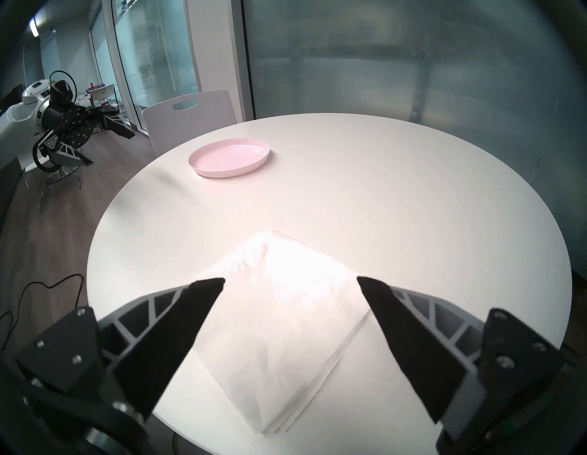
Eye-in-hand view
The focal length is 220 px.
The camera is 21.6cm above the tabletop.
